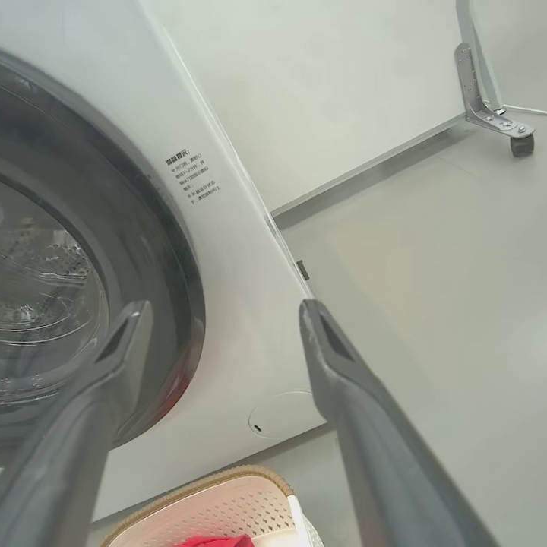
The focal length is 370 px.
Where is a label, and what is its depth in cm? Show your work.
Position in the image: (187, 164)
Opposite edges: (180, 151), (205, 199)
Apparent size = sqrt((205 - 180)^2 + (199 - 151)^2) = 54 px
Real size ≈ 4.8 cm
Depth = focal length * real size / apparent size = 370 * 4.8 / 54 = 32.9 cm
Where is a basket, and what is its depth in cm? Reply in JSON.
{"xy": [241, 502], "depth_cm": 48.6}
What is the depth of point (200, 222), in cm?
36.9
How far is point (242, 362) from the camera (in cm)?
48.6
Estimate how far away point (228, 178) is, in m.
0.351
